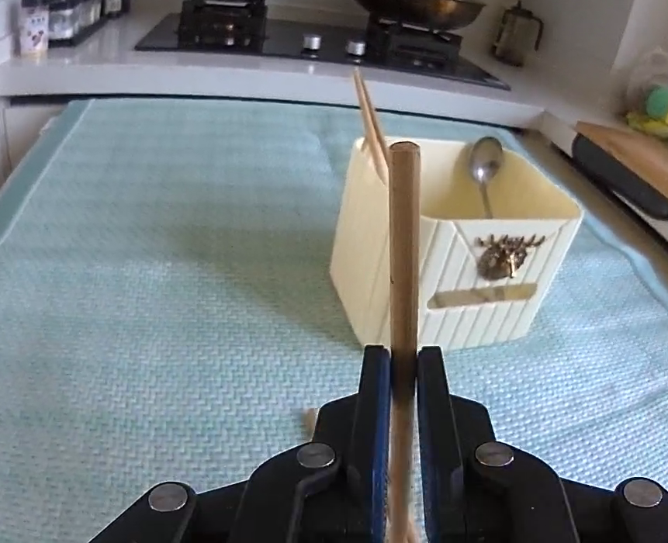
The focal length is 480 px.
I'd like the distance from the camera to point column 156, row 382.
30.6 centimeters
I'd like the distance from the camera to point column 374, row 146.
36.6 centimeters
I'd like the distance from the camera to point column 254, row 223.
47.6 centimeters
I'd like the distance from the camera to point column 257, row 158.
58.8 centimeters
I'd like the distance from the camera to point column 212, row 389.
31.2 centimeters
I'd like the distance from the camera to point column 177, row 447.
27.2 centimeters
